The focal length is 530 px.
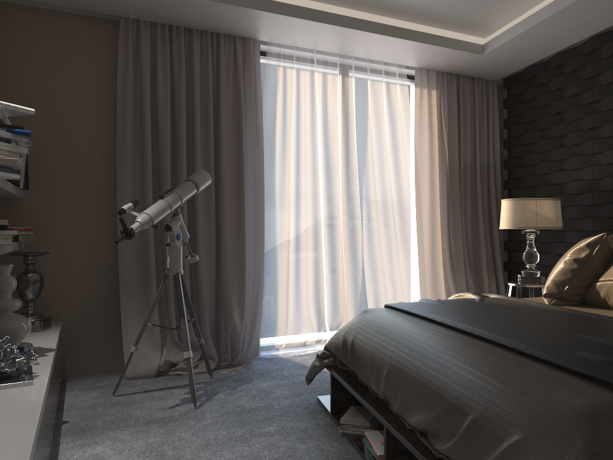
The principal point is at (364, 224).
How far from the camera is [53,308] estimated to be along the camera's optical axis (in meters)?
3.55

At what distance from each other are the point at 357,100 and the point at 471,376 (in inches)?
132

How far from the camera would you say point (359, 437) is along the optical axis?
8.19 ft

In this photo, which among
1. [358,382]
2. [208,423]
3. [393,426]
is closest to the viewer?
[393,426]

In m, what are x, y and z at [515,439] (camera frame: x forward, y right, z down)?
(1.37, 0.39, 0.56)

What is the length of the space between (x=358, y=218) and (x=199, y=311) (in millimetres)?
1514

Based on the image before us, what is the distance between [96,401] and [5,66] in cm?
223

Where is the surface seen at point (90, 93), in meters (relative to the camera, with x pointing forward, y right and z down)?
(3.67, -1.91, -0.92)

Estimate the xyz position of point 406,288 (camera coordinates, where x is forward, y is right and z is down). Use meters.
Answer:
(4.85, 0.38, 0.59)

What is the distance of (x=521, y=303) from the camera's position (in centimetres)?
265

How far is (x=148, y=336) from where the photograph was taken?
144 inches

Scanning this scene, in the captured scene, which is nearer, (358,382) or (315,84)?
(358,382)

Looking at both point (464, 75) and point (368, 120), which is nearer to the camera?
point (368, 120)

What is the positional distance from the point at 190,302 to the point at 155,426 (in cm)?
83

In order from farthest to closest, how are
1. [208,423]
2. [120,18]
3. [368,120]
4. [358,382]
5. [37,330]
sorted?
1. [368,120]
2. [120,18]
3. [37,330]
4. [208,423]
5. [358,382]

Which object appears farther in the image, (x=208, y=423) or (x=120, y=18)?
(x=120, y=18)

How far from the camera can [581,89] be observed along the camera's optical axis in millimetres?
4174

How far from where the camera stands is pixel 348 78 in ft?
14.9

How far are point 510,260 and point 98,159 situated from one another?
366 centimetres

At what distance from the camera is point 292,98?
4.29 meters

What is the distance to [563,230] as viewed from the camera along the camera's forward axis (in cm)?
444

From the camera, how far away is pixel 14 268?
136 inches

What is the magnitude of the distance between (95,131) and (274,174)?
51.5 inches
